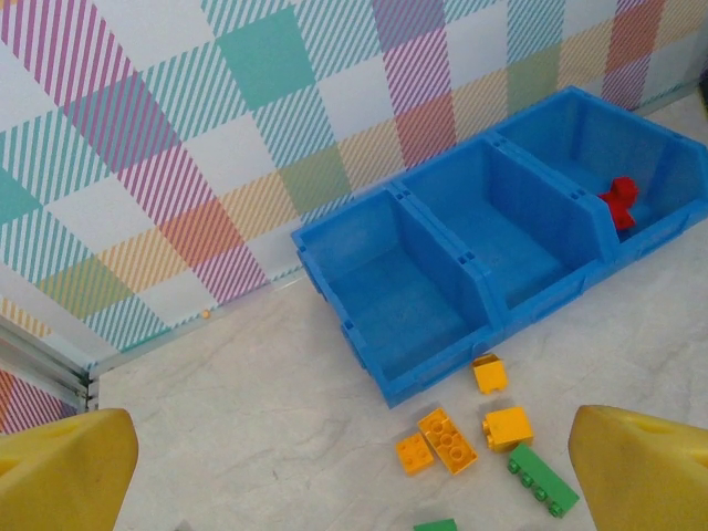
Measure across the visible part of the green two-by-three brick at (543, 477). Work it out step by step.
Physical size ≈ 2.5 cm
Edges: (532, 488), (551, 470)
Apparent size = √((551 - 532)² + (488 - 470)²) = 26 px
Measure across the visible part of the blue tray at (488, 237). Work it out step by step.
Physical size ≈ 24.5 cm
Edges: (466, 143), (562, 305)
Apparent size = √((562 - 466)² + (305 - 143)²) = 188 px
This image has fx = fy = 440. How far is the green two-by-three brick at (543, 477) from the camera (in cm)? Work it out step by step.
Distance from the camera = focal length · physical size / apparent size = 440 · 2.5 / 26 = 42.3 cm
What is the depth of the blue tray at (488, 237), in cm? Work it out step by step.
Distance from the camera = focal length · physical size / apparent size = 440 · 24.5 / 188 = 57.3 cm
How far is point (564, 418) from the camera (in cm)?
45.2
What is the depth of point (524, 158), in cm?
54.7
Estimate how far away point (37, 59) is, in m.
0.408
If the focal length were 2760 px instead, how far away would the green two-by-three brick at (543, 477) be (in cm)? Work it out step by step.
Distance from the camera = focal length · physical size / apparent size = 2760 · 2.5 / 26 = 265.4 cm
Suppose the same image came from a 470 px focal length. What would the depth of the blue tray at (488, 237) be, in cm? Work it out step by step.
Distance from the camera = focal length · physical size / apparent size = 470 · 24.5 / 188 = 61.2 cm
